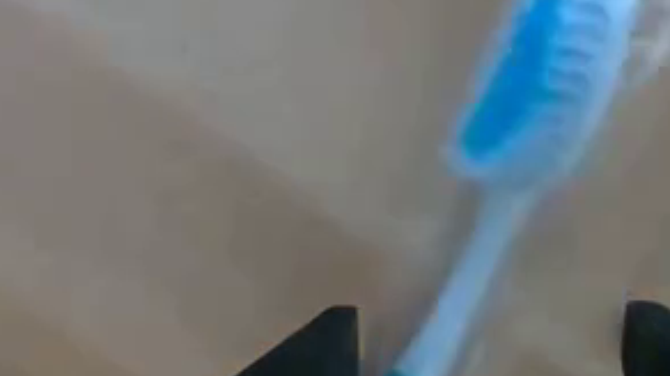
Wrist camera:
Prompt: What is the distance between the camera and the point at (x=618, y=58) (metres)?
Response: Approximately 0.097 m

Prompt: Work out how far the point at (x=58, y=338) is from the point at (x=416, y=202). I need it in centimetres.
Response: Approximately 6.6 cm

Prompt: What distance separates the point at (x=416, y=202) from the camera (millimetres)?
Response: Approximately 109 mm

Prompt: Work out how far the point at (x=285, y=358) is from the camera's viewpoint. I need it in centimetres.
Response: Approximately 8.6 cm

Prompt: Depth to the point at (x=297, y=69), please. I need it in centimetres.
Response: Approximately 11.0 cm

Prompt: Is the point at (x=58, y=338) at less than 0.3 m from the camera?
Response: Yep

